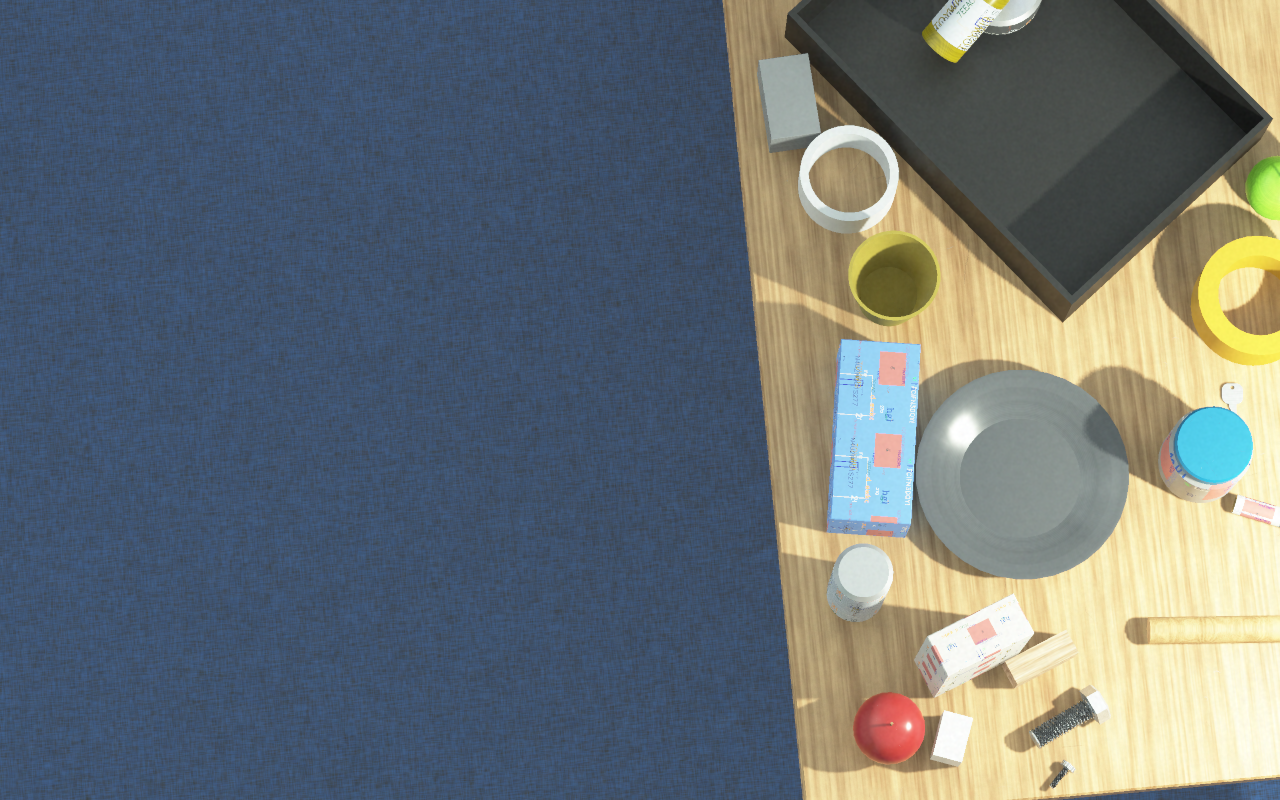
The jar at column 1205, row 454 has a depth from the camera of 10.9 feet.
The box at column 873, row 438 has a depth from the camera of 11.0 feet.
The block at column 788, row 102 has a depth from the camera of 11.3 feet.
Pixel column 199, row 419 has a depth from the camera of 13.9 feet.
